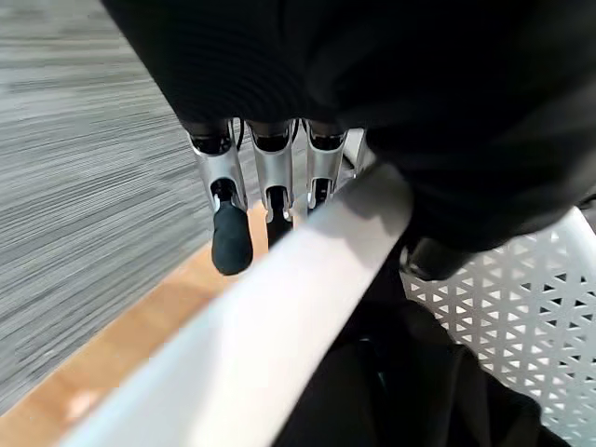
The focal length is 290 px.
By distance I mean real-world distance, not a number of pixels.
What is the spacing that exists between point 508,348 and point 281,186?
18.6 cm

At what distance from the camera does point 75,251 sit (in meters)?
0.57

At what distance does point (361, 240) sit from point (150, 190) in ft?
2.60

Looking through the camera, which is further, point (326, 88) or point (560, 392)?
point (560, 392)

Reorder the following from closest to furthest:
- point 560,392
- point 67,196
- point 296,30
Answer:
point 296,30 → point 560,392 → point 67,196

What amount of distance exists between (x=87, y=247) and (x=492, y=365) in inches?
27.23

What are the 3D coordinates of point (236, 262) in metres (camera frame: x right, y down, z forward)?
(-0.027, 0.008, 0.113)

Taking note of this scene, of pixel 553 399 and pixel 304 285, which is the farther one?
pixel 553 399

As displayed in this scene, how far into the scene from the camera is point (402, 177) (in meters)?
0.08

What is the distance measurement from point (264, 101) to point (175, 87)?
0.02 m

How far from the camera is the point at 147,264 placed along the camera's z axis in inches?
25.88

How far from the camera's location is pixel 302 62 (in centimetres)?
5.6

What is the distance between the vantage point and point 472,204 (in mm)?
65

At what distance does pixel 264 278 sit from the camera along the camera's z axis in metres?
0.06

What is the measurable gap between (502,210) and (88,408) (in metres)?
0.24

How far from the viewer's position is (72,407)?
0.18m

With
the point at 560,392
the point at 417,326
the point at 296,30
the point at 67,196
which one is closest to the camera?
the point at 296,30

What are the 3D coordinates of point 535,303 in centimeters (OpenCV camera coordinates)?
(13.8, 3.7, 17.5)

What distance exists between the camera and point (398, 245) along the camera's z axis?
0.09 meters

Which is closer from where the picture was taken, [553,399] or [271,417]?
[271,417]

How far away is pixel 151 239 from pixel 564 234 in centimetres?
72.8

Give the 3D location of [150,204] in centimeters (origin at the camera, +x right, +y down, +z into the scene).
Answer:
(-38.3, -9.0, 72.8)

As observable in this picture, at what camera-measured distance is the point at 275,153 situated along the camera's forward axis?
12.3cm
